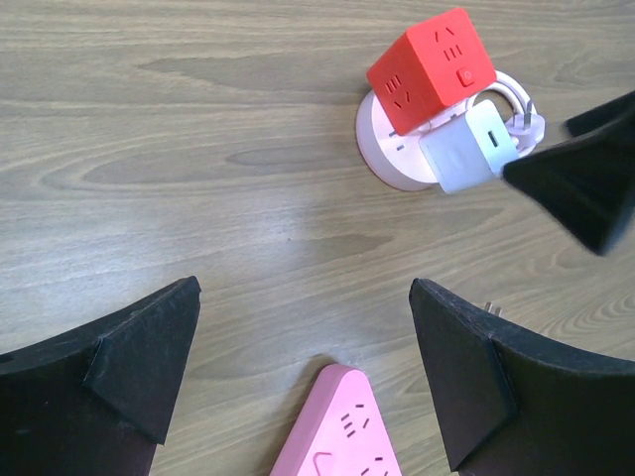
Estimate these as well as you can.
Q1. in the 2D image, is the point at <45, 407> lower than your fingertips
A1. Yes

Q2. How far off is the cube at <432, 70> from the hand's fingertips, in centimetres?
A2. 18.9 cm

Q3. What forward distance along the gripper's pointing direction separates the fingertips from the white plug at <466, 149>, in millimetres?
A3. 148 mm

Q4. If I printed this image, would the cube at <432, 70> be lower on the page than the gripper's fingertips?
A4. No

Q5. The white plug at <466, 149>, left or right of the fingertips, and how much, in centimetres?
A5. Right by 11.3 cm

